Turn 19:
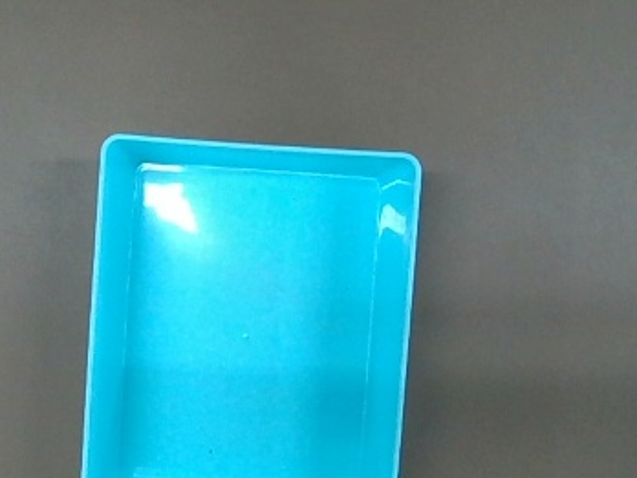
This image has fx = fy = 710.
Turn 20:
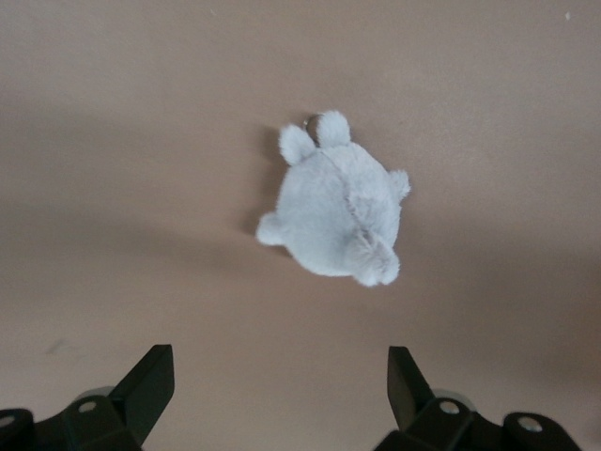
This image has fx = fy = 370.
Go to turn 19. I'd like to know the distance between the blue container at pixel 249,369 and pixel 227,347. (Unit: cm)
~3 cm.
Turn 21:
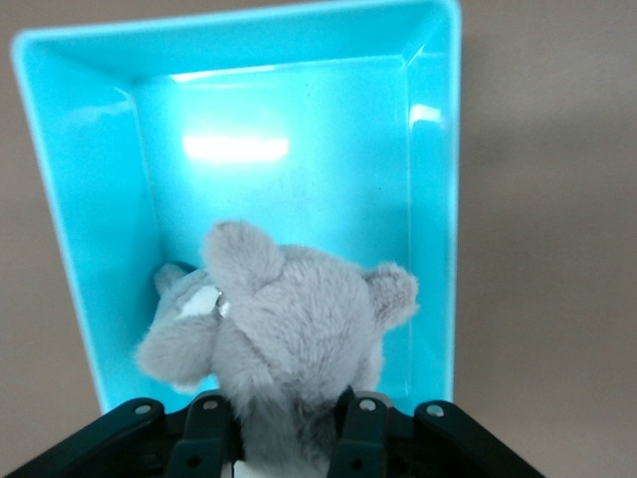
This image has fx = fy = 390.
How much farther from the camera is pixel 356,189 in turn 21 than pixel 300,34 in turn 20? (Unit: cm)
6 cm.
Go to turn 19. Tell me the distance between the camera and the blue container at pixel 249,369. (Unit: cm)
~64 cm.
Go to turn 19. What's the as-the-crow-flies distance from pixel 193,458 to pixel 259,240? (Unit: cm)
~21 cm.
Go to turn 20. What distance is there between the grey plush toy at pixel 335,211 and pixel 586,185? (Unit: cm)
~24 cm.
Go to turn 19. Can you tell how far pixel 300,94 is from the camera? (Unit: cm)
~64 cm.
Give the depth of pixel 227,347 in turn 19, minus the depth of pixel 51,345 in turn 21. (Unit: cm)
26 cm.
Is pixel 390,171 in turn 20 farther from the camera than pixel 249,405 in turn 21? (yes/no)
Yes.
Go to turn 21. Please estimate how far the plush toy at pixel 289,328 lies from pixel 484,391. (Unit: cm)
~31 cm.
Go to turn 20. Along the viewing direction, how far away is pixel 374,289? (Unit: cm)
~32 cm.
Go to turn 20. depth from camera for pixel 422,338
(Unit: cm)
~34 cm.
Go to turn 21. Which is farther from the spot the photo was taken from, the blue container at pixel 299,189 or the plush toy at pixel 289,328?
The blue container.
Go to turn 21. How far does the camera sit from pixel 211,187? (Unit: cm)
~33 cm.
